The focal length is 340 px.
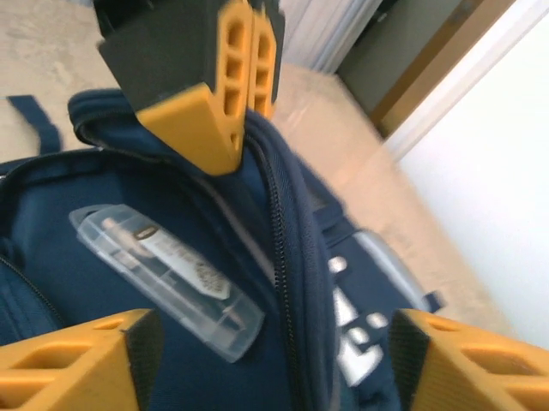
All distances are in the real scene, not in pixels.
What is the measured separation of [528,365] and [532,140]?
58.7 centimetres

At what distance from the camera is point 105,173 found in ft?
0.825

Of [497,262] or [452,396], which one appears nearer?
[452,396]

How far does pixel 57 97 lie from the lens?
1.306 feet

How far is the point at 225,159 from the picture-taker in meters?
0.123

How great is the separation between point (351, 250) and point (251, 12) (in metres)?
0.257

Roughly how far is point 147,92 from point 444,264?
1.768 ft

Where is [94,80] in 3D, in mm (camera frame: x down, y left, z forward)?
(-166, 242, 444)

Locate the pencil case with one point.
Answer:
(167, 277)

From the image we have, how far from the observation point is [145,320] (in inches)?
3.36

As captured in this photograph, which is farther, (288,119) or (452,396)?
(288,119)

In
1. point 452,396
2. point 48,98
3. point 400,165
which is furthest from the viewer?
point 400,165

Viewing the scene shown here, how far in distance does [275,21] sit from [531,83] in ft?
1.834

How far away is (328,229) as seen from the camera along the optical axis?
1.126ft

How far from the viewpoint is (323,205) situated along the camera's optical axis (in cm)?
36.3

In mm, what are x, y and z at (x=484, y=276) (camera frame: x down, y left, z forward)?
(127, -365, 582)

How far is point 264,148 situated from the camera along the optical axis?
12.3 cm

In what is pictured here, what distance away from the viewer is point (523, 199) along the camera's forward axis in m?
0.529
